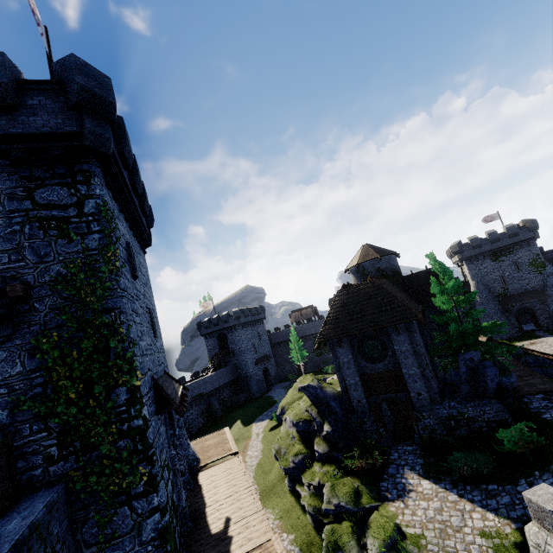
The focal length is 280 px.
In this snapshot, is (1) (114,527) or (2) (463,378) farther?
(2) (463,378)

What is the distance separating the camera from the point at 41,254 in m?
8.57

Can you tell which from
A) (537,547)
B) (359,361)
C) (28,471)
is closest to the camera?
(28,471)

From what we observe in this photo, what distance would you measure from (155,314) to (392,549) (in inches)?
642

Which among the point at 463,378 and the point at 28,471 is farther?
the point at 463,378

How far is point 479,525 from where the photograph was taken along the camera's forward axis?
1137 centimetres

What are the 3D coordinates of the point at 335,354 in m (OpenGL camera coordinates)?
(4.24, -5.60, -19.80)

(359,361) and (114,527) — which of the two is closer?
(114,527)

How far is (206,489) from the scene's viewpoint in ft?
42.8

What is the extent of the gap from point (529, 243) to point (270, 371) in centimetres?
5139

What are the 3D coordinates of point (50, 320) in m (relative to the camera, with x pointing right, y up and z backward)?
(-6.73, -1.30, -8.23)

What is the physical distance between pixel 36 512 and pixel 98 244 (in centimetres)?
691

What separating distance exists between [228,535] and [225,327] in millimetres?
47950

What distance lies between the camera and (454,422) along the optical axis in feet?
52.6

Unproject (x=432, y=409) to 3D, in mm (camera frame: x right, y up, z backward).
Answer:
(9483, -8065, -16812)

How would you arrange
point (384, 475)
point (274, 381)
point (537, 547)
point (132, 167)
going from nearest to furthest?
point (537, 547) → point (132, 167) → point (384, 475) → point (274, 381)

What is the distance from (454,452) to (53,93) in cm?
2288

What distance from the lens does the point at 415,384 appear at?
56.6 ft

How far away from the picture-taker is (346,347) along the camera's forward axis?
19.3 metres

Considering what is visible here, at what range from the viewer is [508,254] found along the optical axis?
148 feet

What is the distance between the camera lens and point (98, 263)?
895 centimetres

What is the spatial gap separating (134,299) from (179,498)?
7848 mm

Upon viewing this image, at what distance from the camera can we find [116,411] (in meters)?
8.12
